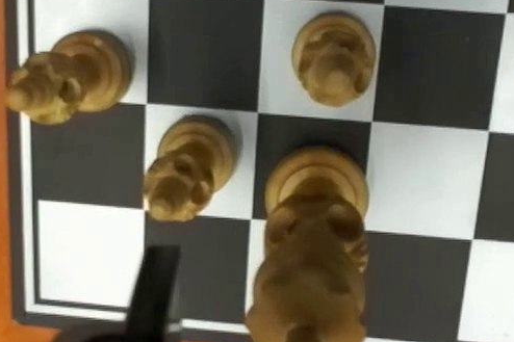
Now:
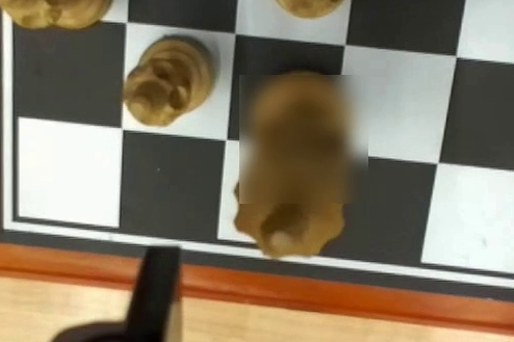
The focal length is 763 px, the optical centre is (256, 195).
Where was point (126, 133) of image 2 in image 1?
[148, 216]
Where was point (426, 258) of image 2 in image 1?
[462, 336]
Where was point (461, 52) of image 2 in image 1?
[494, 126]
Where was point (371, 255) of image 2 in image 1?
[405, 333]
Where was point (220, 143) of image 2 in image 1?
[244, 223]
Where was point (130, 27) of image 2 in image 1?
[149, 108]
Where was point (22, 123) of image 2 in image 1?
[42, 205]
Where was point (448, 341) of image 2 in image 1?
out of view
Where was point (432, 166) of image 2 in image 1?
[466, 243]
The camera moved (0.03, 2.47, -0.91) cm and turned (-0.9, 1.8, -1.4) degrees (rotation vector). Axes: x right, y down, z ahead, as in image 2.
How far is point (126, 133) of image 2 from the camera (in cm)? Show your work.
Same point in image 1: (148, 216)
Lens distortion: small
Corrected for the turn = (148, 216) rotated by (0.9, -1.8, 1.4) degrees = (123, 201)
Shift in y = 201 − 133 = 68 px
Pixels from centre = 201 − 195 = 6 px
Depth = (focal length × move down − pixels from centre × move ahead) ÷ shift = (763 × 2.47 − 6 × (-0.91)) ÷ 68 = (1884.61 − (-5.46)) ÷ 68 = 1890.07 ÷ 68 = 27.8 cm
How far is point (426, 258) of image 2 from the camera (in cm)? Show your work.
Same point in image 1: (462, 336)
Lens distortion: small
Corrected for the turn = (462, 336) rotated by (0.9, -1.8, 1.4) degrees = (433, 327)
Shift in y = 327 − 258 = 69 px
Pixels from centre = 327 − 195 = 132 px
Depth = (focal length × move down − pixels from centre × move ahead) ÷ shift = (763 × 2.47 − 132 × (-0.91)) ÷ 69 = (1884.61 − (-120.12)) ÷ 69 = 2004.73 ÷ 69 = 29.1 cm
